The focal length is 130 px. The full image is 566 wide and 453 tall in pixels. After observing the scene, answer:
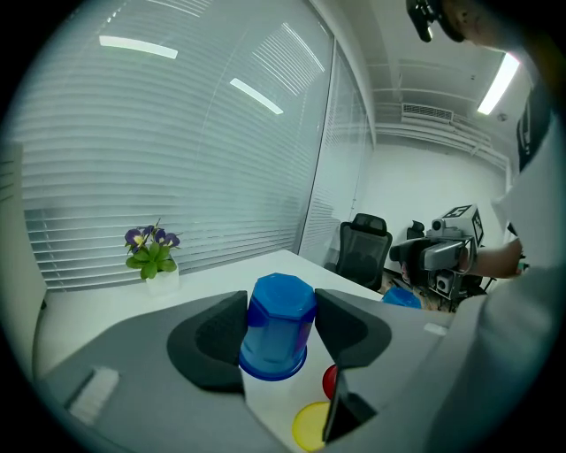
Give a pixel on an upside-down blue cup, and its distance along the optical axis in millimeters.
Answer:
[279, 327], 72 millimeters

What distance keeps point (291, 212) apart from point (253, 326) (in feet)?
1.851

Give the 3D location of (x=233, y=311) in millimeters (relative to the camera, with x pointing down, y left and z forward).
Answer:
(53, 30, 69)

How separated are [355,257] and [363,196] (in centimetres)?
152.4

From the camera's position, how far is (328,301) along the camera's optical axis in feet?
0.246

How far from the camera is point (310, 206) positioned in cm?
68.8

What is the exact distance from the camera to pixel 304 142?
553 millimetres

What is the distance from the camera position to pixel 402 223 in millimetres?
1984

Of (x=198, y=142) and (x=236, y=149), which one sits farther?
(x=236, y=149)

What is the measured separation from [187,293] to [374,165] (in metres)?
3.099

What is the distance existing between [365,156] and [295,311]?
87.74 inches

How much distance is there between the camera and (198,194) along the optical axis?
0.302 metres

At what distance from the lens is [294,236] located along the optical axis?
705 mm

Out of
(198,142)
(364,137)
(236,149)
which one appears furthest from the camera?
(364,137)

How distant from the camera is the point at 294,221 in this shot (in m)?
0.670

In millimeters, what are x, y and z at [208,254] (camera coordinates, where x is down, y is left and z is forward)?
(92, 228, 364)

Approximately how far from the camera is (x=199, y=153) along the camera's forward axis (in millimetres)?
272

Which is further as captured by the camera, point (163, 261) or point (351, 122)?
point (351, 122)
